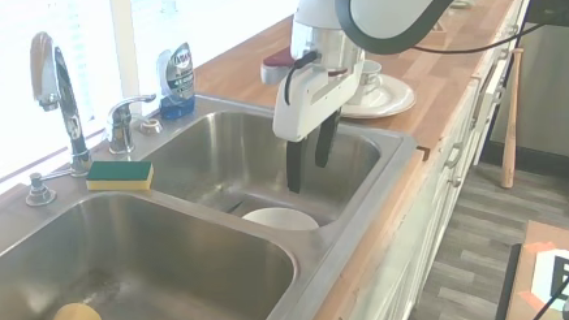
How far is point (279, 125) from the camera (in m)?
0.623
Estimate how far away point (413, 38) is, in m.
0.489
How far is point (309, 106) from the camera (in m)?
0.622
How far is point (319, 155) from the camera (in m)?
0.773
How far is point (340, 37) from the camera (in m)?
0.602
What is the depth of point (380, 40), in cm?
49.6
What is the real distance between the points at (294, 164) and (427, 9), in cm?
26.9
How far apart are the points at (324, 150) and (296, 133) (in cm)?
16.1
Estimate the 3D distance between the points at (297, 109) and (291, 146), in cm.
8.1
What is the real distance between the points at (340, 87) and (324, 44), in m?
0.100
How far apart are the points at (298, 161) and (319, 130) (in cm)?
9.7
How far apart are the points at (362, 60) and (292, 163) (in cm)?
17.8
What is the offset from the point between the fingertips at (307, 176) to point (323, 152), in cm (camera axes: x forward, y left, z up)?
1.5, -2.6, 3.6
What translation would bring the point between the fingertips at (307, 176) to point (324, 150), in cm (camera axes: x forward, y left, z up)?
1.1, -2.7, 3.9
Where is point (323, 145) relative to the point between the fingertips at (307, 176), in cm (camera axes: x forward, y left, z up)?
0.9, -2.5, 4.7
